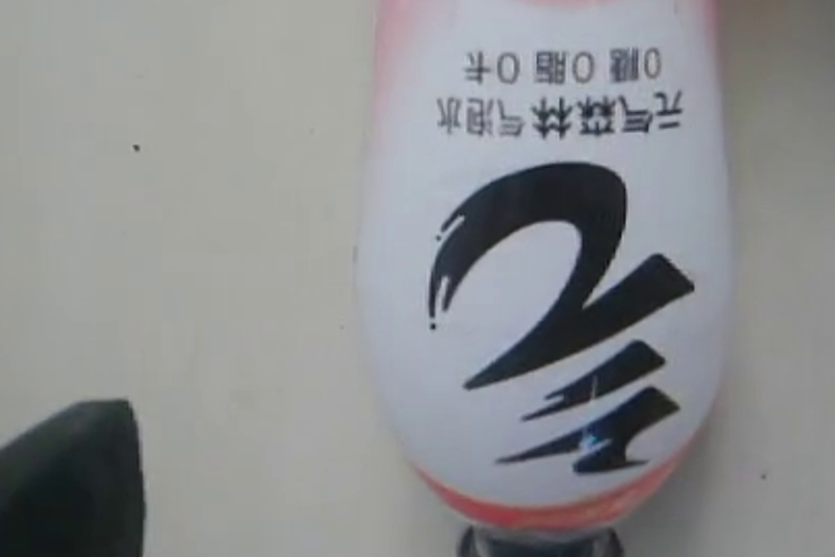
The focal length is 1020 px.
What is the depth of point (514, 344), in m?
0.152
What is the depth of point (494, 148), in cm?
14.8
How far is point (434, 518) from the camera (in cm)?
25.1
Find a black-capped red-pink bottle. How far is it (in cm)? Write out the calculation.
Position in the image: (548, 257)
Edge pixels: (363, 215), (728, 215)
Size in the image = 728 - 363 = 365 px
Physical size ≈ 5.8 cm
Distance = focal length · physical size / size in the image = 1020 · 5.8 / 365 = 16.2 cm
